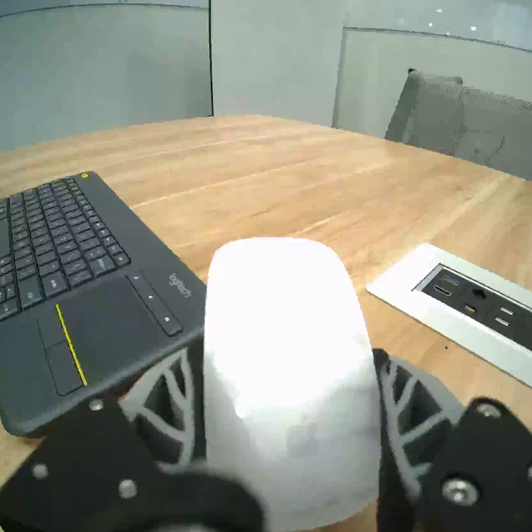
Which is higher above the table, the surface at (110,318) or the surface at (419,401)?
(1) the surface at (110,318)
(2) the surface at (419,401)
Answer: 2
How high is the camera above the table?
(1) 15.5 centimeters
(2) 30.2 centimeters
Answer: 1
